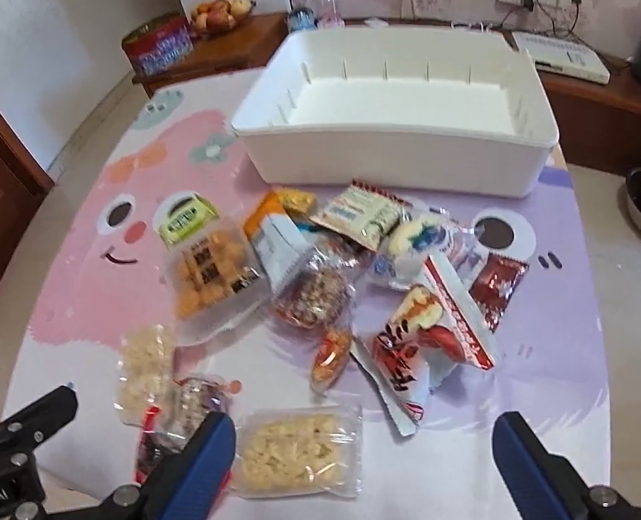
spatial distance the spot at pixel (387, 229) to the wooden sideboard located at (614, 98)	1170 mm
the wooden sideboard located at (614, 98) depth	913 mm
depth at the spot at pixel (387, 229)	352 mm
the spot at pixel (534, 383) to the spot at pixel (244, 271) dist	256 mm
the spot at pixel (534, 383) z distance from camera	259 mm
